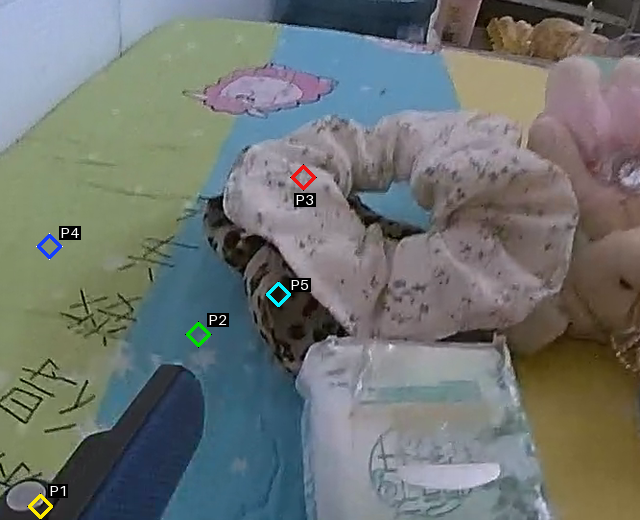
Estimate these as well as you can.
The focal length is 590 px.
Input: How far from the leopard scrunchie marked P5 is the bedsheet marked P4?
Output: 0.114 m
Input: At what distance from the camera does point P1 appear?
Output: 0.072 m
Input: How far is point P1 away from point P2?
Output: 0.121 m
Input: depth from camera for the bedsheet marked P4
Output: 0.222 m
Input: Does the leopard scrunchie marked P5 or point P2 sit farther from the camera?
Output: point P2
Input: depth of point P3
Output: 0.176 m
